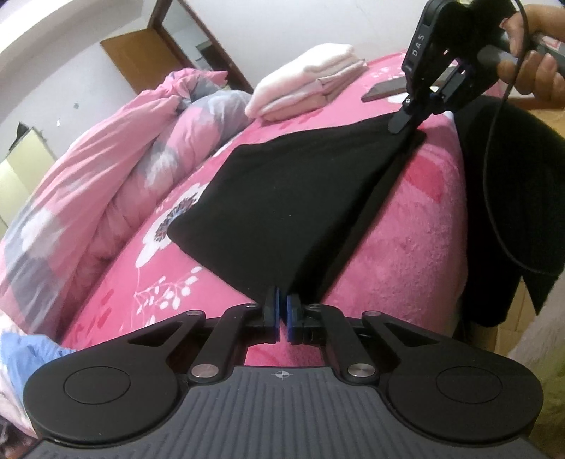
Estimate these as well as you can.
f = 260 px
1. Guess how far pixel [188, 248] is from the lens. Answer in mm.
~293 mm
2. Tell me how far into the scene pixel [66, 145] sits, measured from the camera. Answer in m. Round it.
~1.82 m
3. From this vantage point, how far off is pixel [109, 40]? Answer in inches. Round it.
~62 in
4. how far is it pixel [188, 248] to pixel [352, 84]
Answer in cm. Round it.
~50 cm
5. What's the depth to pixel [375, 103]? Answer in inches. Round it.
~13 in
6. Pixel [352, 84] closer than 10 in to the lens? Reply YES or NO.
NO
